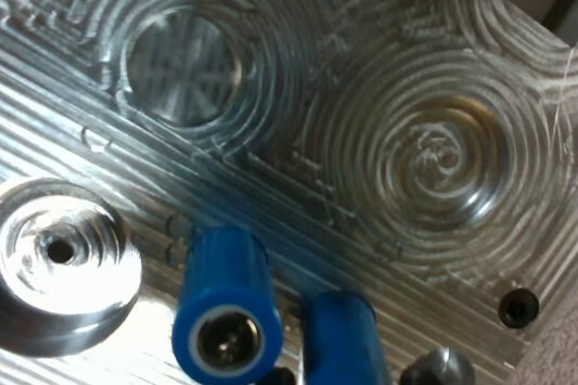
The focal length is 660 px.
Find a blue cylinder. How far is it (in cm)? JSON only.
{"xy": [228, 324], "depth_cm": 10.8}
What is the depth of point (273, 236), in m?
0.150
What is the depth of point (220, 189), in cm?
14.6
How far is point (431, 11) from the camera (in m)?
0.144
